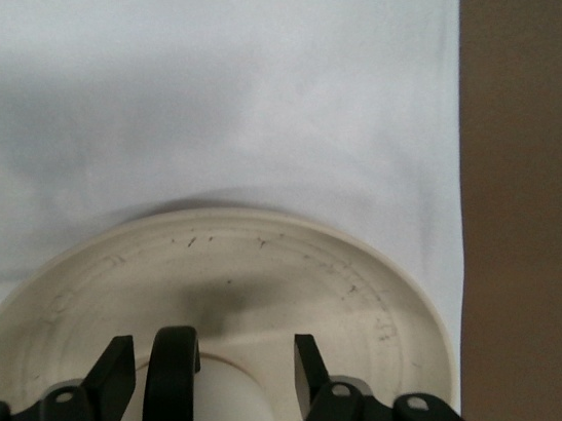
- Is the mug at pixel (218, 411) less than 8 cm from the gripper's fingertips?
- yep
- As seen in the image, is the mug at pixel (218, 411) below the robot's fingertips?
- yep
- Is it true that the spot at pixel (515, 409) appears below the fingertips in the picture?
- yep
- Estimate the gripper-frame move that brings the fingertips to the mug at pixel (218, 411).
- right 0.1 cm, down 3.5 cm and forward 1.2 cm
